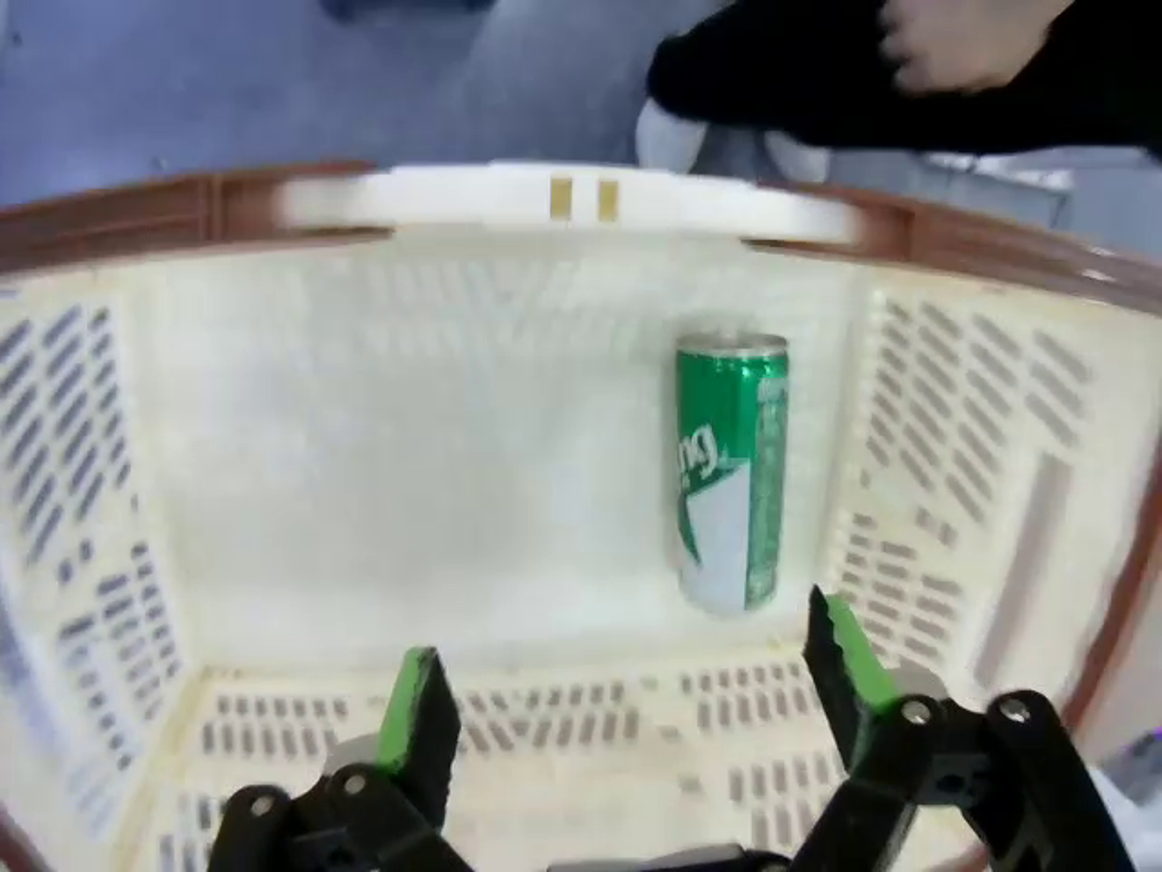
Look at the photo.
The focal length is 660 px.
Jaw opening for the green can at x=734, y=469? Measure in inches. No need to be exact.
2 inches
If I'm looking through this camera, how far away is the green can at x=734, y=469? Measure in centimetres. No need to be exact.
29 centimetres
